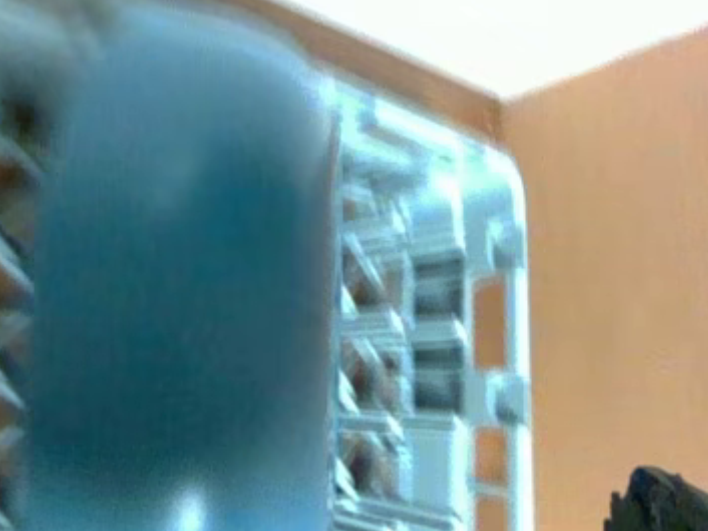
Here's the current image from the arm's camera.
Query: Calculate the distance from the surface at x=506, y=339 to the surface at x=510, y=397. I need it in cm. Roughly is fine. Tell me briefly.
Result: That's roughly 4 cm.
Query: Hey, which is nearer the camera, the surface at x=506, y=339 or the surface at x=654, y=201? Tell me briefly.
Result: the surface at x=506, y=339
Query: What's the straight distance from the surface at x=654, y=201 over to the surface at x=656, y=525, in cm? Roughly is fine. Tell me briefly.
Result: About 47 cm, straight-line.
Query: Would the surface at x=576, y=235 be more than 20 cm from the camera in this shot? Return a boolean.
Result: true
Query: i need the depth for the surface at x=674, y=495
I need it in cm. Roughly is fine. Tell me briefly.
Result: Depth: 8 cm.
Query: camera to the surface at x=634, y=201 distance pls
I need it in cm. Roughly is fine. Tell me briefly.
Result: About 52 cm.
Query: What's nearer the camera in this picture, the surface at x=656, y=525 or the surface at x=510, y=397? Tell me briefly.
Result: the surface at x=656, y=525
